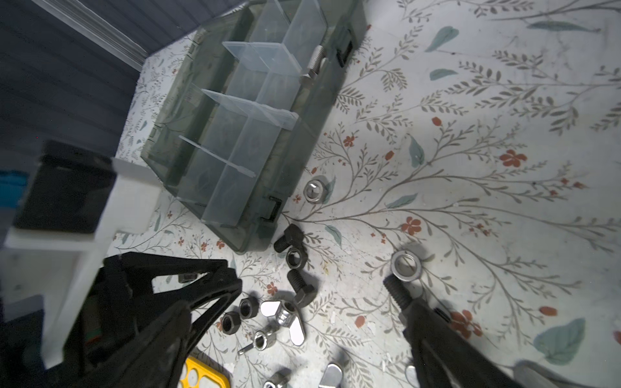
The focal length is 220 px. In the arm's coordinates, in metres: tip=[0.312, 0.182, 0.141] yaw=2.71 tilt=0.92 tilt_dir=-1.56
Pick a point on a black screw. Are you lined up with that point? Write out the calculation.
Black screw: at (393, 285)
Spot straight below the gripper: (366, 290)
Error right in the image ≈ 0.025 m
Error up in the image ≈ 0.005 m
Image right, in the arm's axes = (cos(yaw), sin(yaw)) = (cos(2.71), sin(2.71)) = (-0.908, 0.418)
Image up, in the arm's axes = (-sin(yaw), cos(yaw)) = (-0.418, -0.908)
Move = error right · image right + error up · image up = 0.025 · (-0.908, 0.418) + 0.005 · (-0.418, -0.908) = (-0.025, 0.006) m
New position = tip + move = (0.312, 0.182) + (-0.025, 0.006) = (0.287, 0.188) m
Distance to move = √((-0.025)² + 0.006²) = 0.026 m
Lined up (within 0.02 m)? 0.026 ≥ 0.02, so no
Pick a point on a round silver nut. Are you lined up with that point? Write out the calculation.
Round silver nut: at (315, 191)
Spot straight below the gripper: (366, 290)
Error right in the image ≈ -0.047 m
Error up in the image ≈ 0.098 m
Image right, in the arm's axes = (cos(yaw), sin(yaw)) = (cos(2.71), sin(2.71)) = (-0.908, 0.418)
Image up, in the arm's axes = (-sin(yaw), cos(yaw)) = (-0.418, -0.908)
Move = error right · image right + error up · image up = -0.047 · (-0.908, 0.418) + 0.098 · (-0.418, -0.908) = (0.002, -0.109) m
New position = tip + move = (0.312, 0.182) + (0.002, -0.109) = (0.314, 0.073) m
Distance to move = √(0.002² + (-0.109)²) = 0.109 m
Lined up (within 0.02 m)? 0.109 ≥ 0.02, so no
